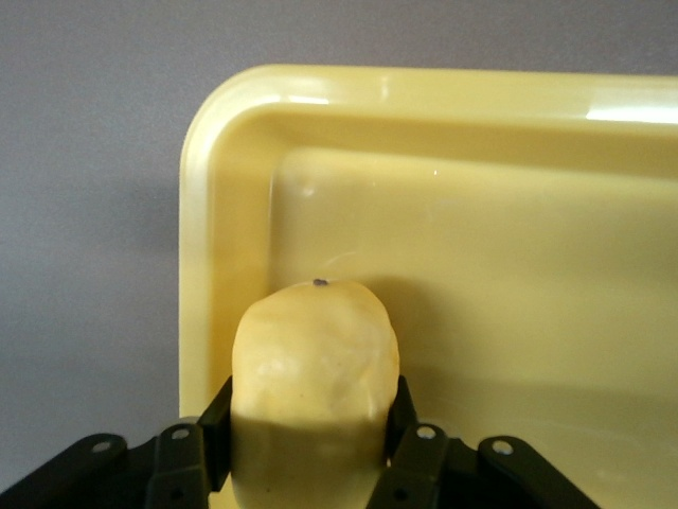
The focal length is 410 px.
Depth estimate for the potato at pixel (316, 393), please. Answer in centimetres.
12.4 cm
Is the camera more than 10 cm away from the point at (82, 220)? (yes/no)
Yes
Which object has the greater depth, the point at (356, 273) or the point at (87, 297)?
The point at (87, 297)
Estimate how far from the lens the point at (306, 390) is. Answer in centimetres.
12.4 cm
Determine the distance from the point at (306, 390) to the potato at pixel (316, 393). Answer in centimetres.
0.3 cm
For the point at (430, 33) and the point at (432, 442), which is farther from the camera?
The point at (430, 33)
